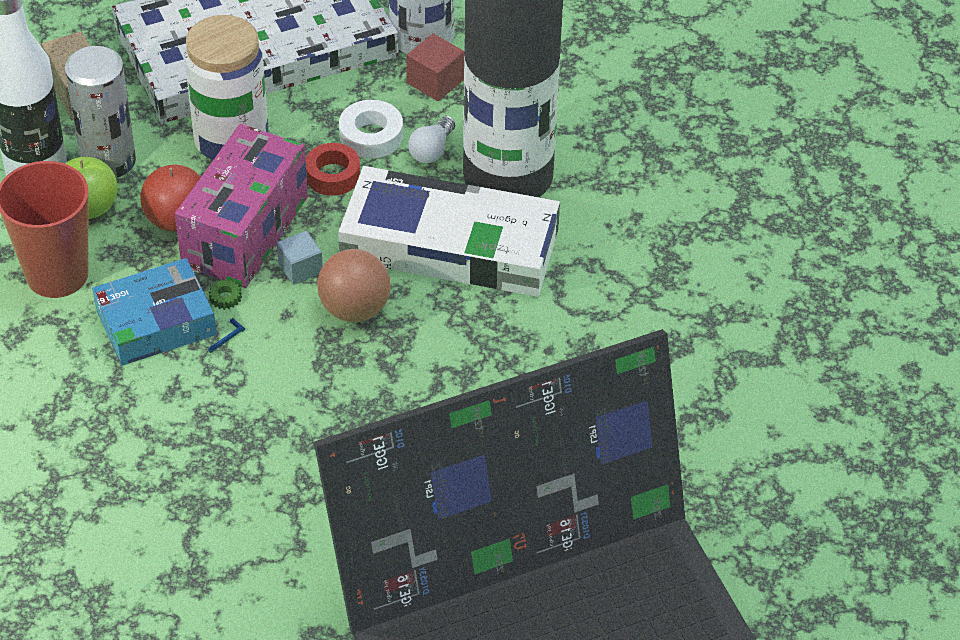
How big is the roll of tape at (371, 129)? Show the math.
True span ≈ 6.1 cm
Edge pixels: (339, 129), (402, 129)
Apparent span = 402 - 339 = 63 px
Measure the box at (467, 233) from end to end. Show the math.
True span ≈ 19.6 cm
Edge pixels: (346, 211), (552, 249)
Apparent span = √((552 - 346)² + (249 - 211)²) = 209 px
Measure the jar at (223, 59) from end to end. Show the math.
True span ≈ 11.3 cm
Edge pixels: (219, 15), (232, 133)
Apparent span = √((232 - 219)² + (133 - 15)²) = 119 px
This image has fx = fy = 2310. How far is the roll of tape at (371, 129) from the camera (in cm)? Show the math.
Depth = focal length · true span / apparent span = 2310 · 6.1 / 63 = 223.7 cm
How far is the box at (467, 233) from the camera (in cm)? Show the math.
Depth = focal length · true span / apparent span = 2310 · 19.6 / 209 = 216.6 cm
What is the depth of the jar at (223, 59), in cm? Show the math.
Depth = focal length · true span / apparent span = 2310 · 11.3 / 119 = 219.4 cm
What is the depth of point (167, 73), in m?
2.279
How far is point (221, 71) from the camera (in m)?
2.152
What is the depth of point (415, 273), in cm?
215.8
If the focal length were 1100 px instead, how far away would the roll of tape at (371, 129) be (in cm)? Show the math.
Depth = focal length · true span / apparent span = 1100 · 6.1 / 63 = 106.5 cm
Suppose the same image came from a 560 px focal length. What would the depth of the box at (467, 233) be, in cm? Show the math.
Depth = focal length · true span / apparent span = 560 · 19.6 / 209 = 52.5 cm
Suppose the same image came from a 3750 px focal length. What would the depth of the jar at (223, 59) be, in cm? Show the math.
Depth = focal length · true span / apparent span = 3750 · 11.3 / 119 = 356.1 cm
